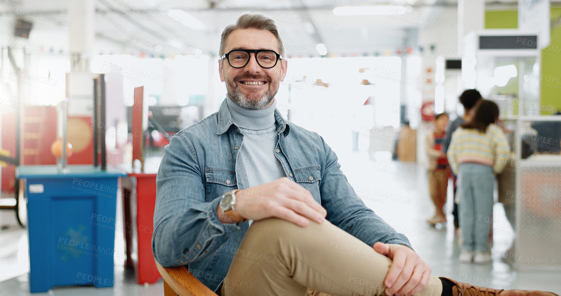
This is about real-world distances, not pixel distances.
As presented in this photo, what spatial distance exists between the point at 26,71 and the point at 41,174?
13.6 ft

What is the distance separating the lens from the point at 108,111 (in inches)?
150

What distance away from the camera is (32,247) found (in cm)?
275

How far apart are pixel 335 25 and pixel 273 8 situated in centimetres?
313

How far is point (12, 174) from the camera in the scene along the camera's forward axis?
19.9ft

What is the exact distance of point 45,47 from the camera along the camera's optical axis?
12578 mm

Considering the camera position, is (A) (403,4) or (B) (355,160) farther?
(B) (355,160)

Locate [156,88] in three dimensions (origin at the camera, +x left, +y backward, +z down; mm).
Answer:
(4671, -15836, -2265)

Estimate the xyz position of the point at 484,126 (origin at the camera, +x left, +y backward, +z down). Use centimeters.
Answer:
(-170, -349, -18)

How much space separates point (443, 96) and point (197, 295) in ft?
28.9

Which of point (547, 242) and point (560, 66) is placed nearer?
point (547, 242)

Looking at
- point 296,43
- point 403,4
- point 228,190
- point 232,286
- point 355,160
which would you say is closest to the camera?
point 232,286

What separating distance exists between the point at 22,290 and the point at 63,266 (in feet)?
1.11

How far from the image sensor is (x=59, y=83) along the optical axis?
9.87 metres

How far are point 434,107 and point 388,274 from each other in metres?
10.0

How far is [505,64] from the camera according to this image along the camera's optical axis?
18.0 ft

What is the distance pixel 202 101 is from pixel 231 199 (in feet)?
49.0

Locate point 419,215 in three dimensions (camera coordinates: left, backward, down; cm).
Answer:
(-182, -551, 88)

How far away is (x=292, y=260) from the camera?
3.43 feet

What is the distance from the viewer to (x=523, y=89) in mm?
5703

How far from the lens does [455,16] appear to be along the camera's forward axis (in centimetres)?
1035

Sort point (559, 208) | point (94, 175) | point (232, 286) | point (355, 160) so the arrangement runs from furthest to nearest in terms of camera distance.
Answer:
point (355, 160), point (559, 208), point (94, 175), point (232, 286)

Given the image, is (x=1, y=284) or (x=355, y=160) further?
(x=355, y=160)
